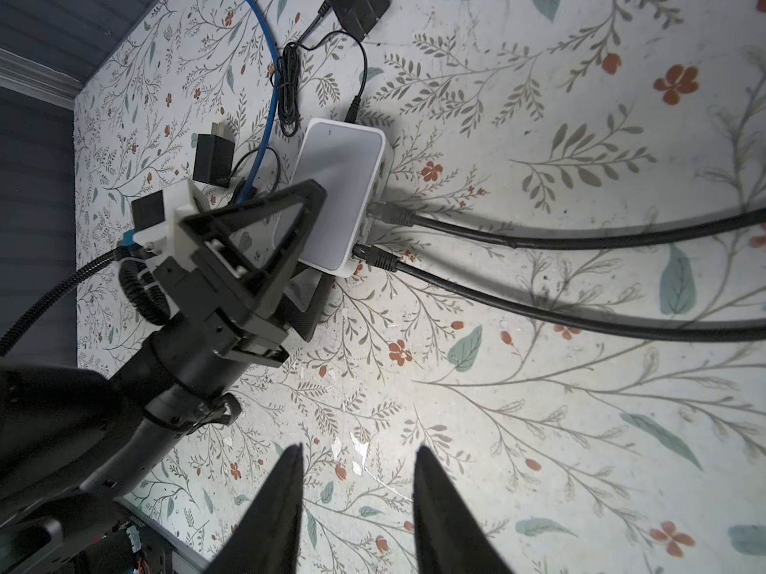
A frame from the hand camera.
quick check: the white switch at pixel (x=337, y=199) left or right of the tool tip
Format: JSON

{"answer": "left"}

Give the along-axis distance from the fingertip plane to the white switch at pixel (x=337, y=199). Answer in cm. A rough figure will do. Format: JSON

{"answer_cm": 19}

